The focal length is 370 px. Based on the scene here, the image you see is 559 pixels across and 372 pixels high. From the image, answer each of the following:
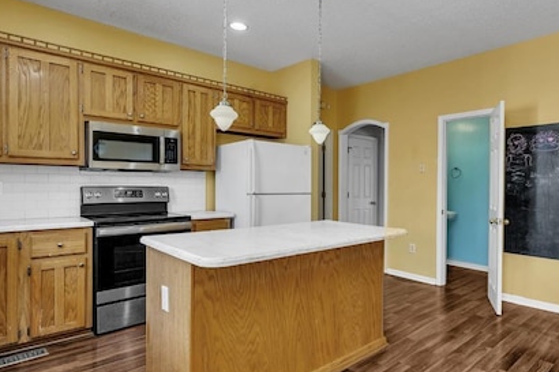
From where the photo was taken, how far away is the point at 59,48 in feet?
11.3

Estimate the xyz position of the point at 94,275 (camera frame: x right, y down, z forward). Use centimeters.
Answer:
(-144, 72, 320)

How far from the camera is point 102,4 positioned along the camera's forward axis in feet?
11.0

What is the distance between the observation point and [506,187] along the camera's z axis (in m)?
3.61

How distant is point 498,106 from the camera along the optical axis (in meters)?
3.25

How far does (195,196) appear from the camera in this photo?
14.1ft

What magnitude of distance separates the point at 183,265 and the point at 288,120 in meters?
3.10

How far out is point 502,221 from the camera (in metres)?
3.24

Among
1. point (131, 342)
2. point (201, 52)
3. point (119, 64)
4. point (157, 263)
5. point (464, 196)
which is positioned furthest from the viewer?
point (464, 196)

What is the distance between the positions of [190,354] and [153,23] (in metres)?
3.04

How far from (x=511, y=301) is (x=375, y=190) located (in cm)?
291

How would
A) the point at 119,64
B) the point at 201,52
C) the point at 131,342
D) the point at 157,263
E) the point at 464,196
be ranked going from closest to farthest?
the point at 157,263, the point at 131,342, the point at 119,64, the point at 201,52, the point at 464,196

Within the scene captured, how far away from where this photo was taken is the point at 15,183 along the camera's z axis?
3.44 m

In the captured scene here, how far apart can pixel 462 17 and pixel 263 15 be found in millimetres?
1764

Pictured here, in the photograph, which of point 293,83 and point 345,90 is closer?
point 293,83

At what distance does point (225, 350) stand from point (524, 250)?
3168 millimetres

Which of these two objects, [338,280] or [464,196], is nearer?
[338,280]

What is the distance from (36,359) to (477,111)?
4502 mm

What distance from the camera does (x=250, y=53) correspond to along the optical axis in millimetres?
4282

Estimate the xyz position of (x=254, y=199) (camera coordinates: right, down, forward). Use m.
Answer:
(-0.22, 0.14, 3.75)

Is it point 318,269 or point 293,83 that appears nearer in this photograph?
point 318,269

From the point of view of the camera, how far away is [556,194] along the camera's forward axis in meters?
3.20

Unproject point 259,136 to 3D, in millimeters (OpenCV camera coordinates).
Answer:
(-208, -613, 4681)
